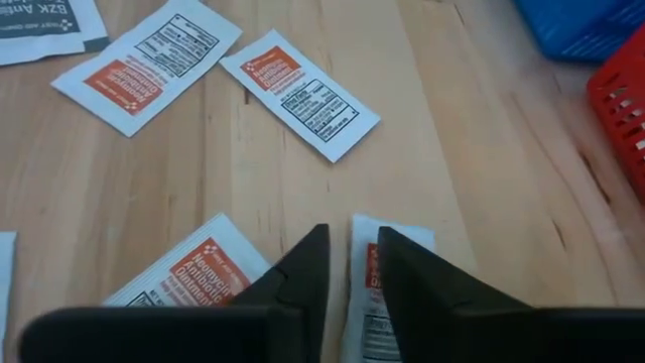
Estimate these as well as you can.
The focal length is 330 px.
To set a cup down right next to the blue bin located at column 583, row 28, which side of the image should it go on, left or right?
Answer: right
Suppose the image is mirrored across its horizontal midline. Is the blue bin located at column 583, row 28 then right or left of centre?
Answer: right
